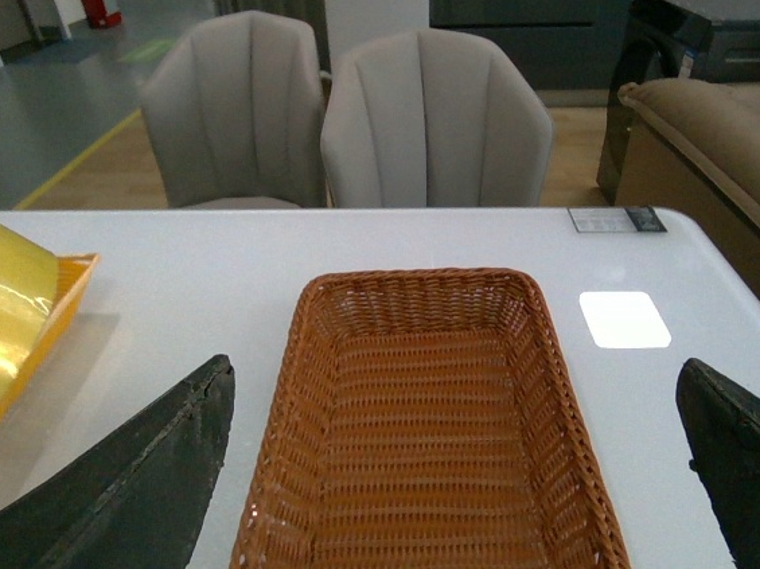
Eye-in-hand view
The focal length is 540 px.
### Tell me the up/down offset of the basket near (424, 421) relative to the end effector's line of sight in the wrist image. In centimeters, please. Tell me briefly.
30.2 cm down in the wrist view.

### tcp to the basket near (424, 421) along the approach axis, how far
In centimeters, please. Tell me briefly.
About 26.3 cm, forward only.

